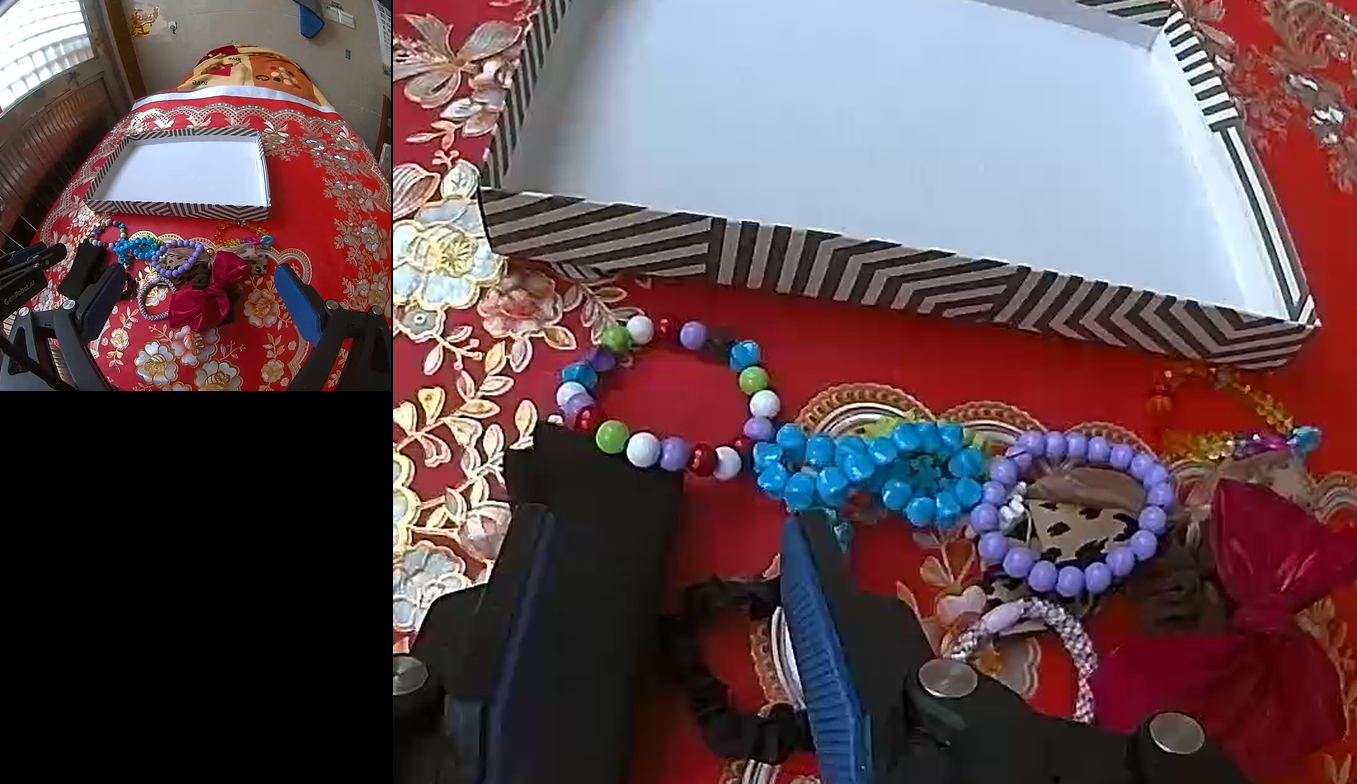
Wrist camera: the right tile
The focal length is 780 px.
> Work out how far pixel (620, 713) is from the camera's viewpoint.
Around 17.6 cm.
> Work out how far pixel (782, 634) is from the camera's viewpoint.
Around 22.0 cm.
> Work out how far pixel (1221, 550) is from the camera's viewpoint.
Around 24.3 cm.
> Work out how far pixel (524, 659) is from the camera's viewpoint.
Around 8.1 cm.
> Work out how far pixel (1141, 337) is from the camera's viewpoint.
Around 29.2 cm.
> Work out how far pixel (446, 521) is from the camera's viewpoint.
Around 20.7 cm.
